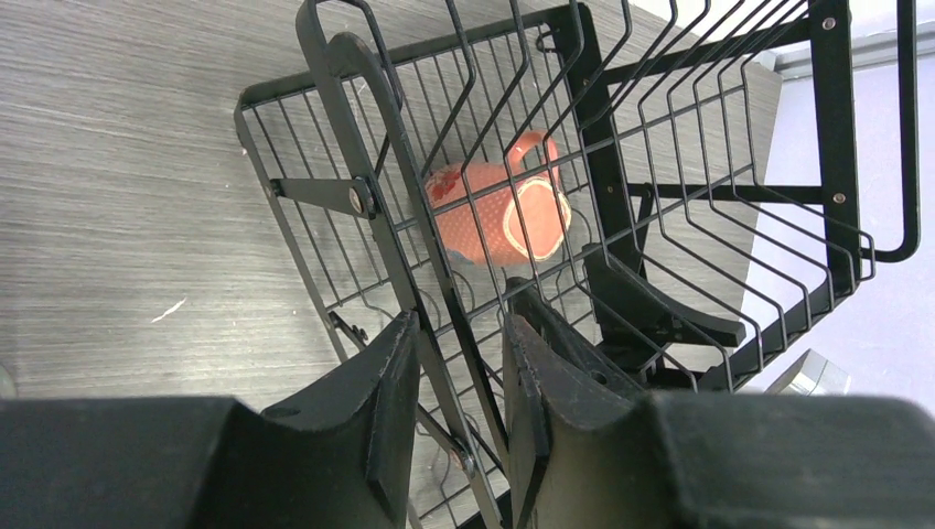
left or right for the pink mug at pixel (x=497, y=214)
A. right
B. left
A. right

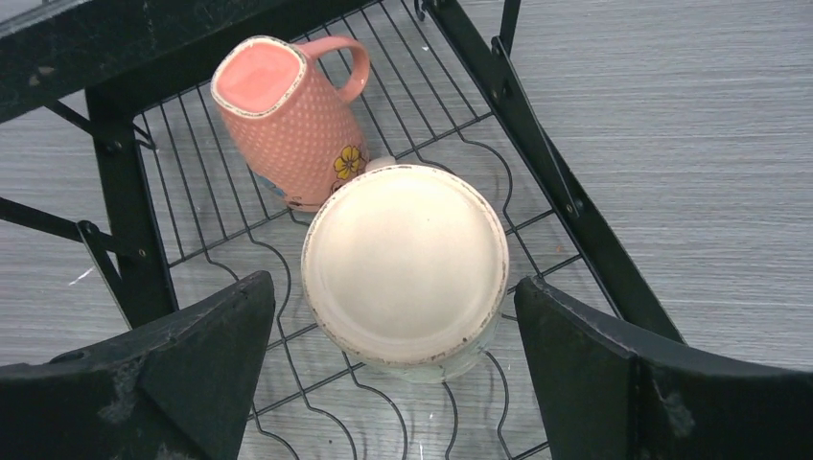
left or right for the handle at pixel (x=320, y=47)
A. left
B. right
A. left

